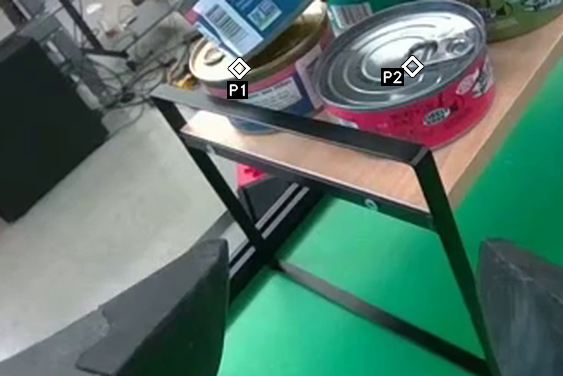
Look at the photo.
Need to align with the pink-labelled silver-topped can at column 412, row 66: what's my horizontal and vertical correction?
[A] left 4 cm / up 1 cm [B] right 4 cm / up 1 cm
B
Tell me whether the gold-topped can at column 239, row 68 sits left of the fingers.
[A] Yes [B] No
A
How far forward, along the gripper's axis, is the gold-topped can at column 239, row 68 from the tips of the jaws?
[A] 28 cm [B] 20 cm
B
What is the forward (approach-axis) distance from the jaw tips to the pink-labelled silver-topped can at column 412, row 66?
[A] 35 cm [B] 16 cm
B
